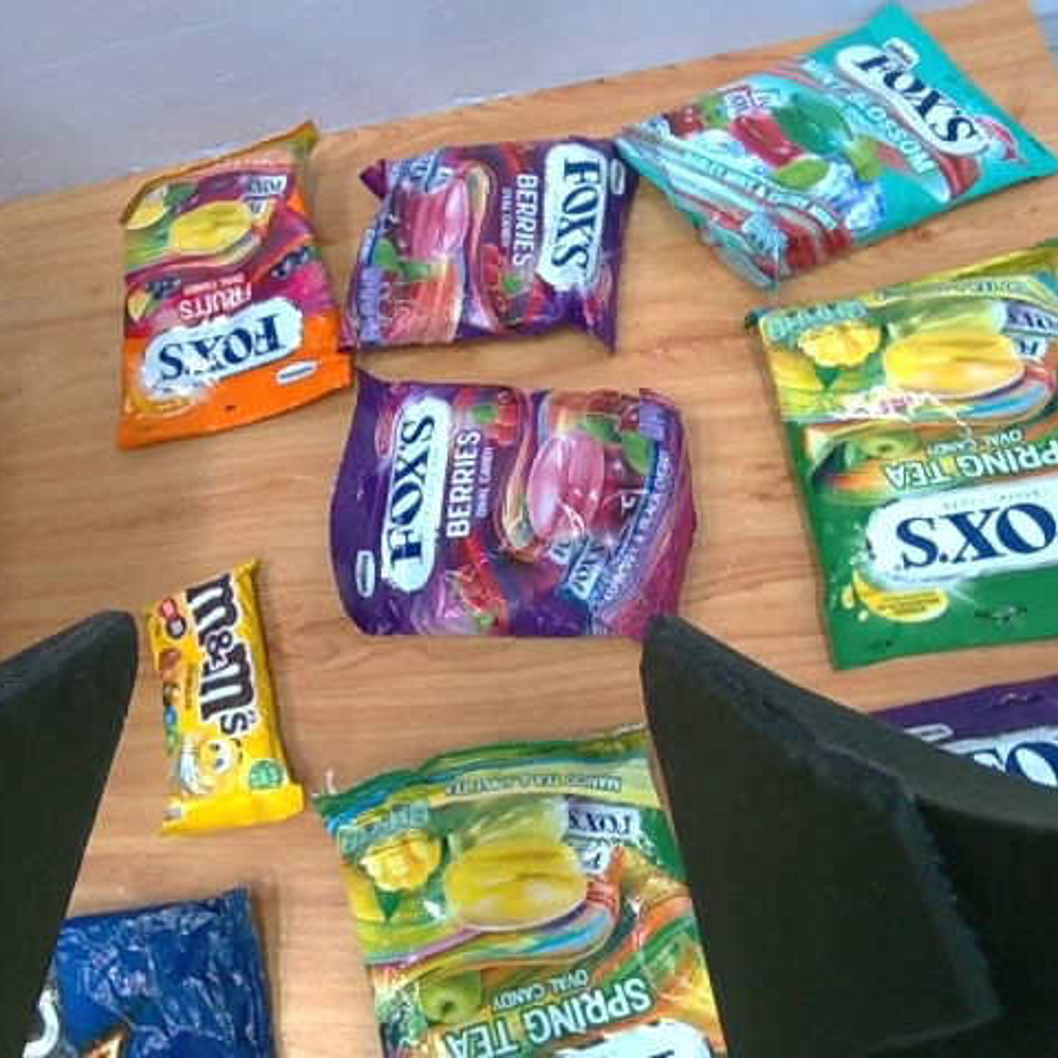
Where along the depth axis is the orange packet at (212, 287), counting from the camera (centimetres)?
47.7 cm
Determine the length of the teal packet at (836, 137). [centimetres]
16.3 cm
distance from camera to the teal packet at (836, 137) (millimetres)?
414 mm
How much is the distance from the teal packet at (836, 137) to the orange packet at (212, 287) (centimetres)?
33.0 cm
